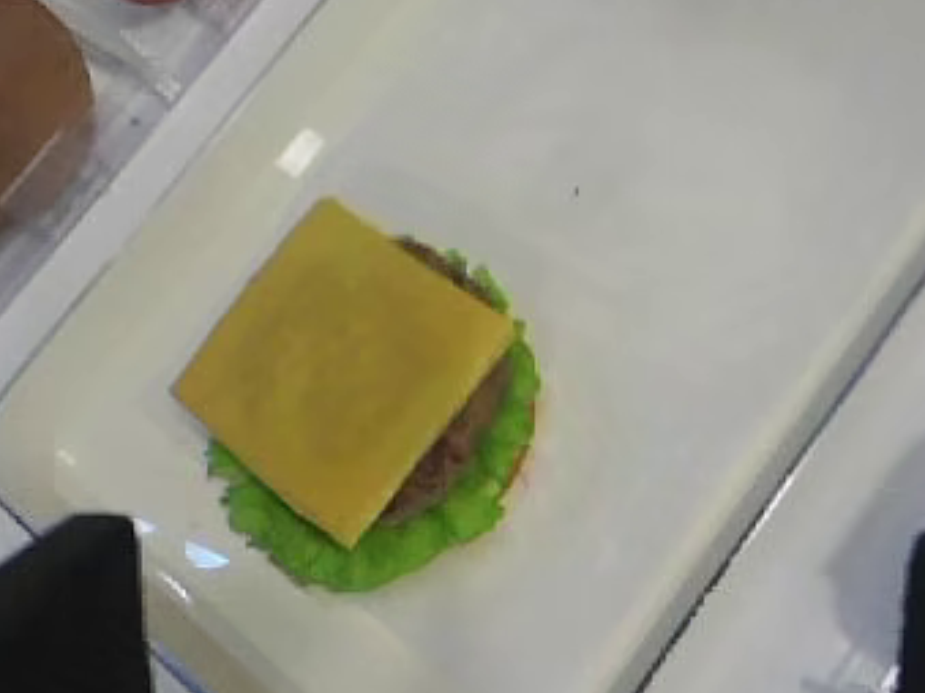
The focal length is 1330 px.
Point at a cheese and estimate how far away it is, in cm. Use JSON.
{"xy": [345, 358], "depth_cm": 41.3}
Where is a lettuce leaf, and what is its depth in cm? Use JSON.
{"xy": [391, 549], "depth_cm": 40.6}
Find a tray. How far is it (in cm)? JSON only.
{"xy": [618, 64], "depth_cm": 48.6}
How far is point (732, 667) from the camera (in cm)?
39.0
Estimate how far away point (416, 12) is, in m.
0.53
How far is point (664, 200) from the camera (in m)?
0.46
